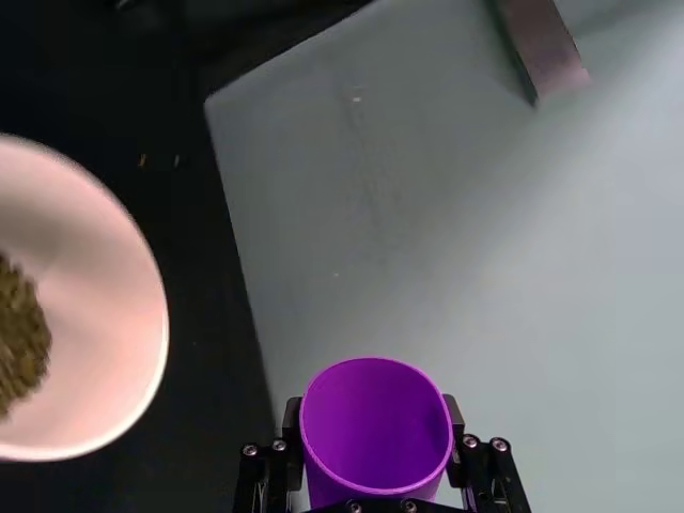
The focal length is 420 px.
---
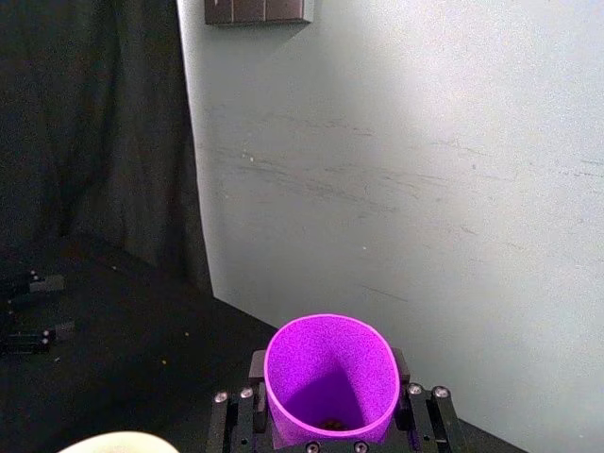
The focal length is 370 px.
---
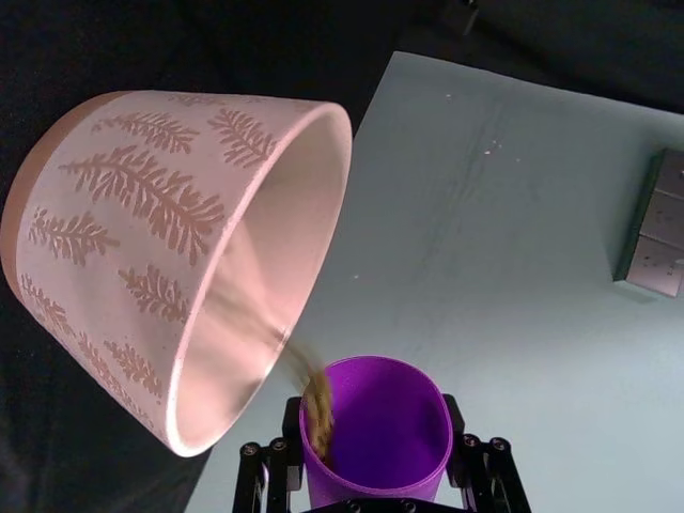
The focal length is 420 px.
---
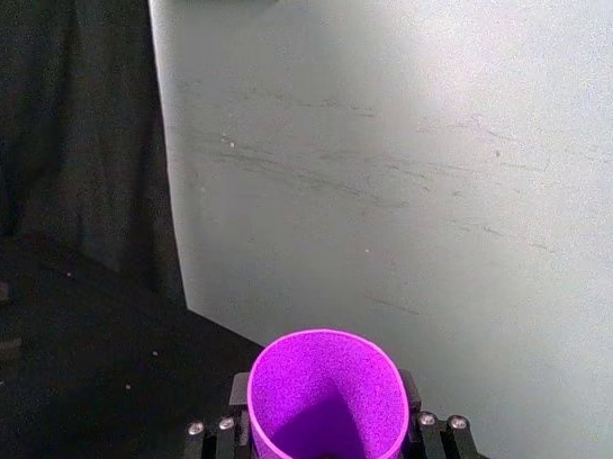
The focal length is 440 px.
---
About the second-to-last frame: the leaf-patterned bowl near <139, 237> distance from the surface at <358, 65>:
36.4 cm.
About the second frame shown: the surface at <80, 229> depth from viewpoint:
88.5 cm.
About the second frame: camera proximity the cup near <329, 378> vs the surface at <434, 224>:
The cup near <329, 378>.
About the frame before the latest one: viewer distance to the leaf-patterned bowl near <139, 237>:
10.2 cm.
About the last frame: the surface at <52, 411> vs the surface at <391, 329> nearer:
The surface at <52, 411>.
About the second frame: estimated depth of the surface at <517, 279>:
64.0 cm.
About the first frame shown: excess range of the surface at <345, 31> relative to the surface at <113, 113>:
48.6 cm.
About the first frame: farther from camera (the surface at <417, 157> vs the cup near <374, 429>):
The surface at <417, 157>.
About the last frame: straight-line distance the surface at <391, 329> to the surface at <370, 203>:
23.9 cm.
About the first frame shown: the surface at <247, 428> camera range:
42.2 cm.
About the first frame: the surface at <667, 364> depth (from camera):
63.9 cm.
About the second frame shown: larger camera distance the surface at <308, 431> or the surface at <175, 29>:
The surface at <175, 29>.
